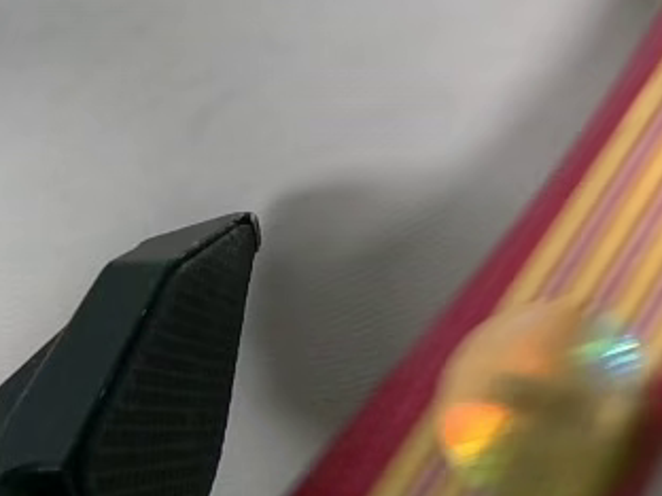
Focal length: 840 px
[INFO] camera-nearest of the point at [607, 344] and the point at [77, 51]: point at [607, 344]
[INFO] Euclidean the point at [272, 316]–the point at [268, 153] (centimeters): 2.3
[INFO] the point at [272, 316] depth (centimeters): 11.2
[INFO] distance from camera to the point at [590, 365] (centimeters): 8.6
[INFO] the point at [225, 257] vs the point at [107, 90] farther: point at [107, 90]
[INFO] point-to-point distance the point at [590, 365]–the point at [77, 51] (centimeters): 8.8
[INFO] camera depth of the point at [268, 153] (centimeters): 11.9
